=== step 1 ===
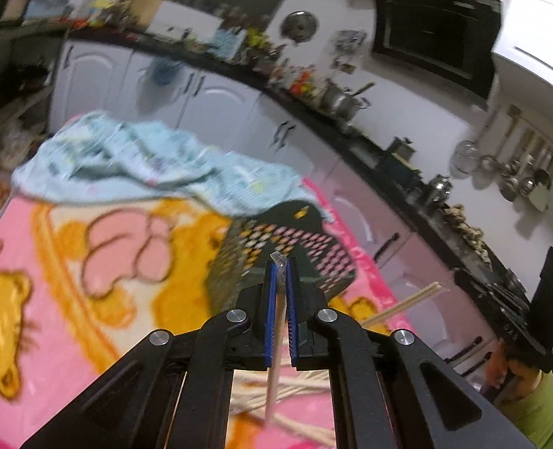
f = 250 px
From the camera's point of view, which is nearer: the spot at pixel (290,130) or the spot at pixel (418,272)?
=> spot at pixel (418,272)
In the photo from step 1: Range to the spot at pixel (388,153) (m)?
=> 1.074
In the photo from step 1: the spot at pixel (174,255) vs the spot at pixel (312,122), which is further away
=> spot at pixel (312,122)
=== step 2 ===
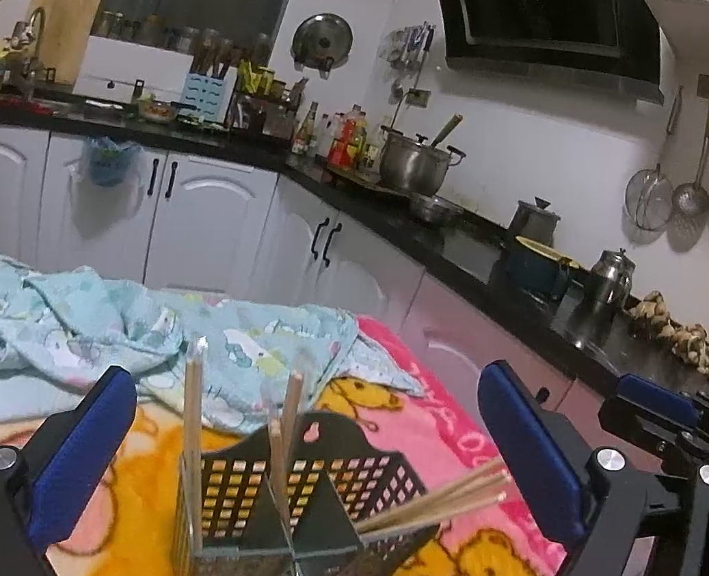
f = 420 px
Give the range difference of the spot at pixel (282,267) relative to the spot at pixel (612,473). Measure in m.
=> 1.326
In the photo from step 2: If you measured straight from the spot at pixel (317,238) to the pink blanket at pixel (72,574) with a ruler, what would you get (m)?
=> 1.074
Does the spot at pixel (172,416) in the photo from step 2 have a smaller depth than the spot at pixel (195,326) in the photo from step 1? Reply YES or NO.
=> NO.
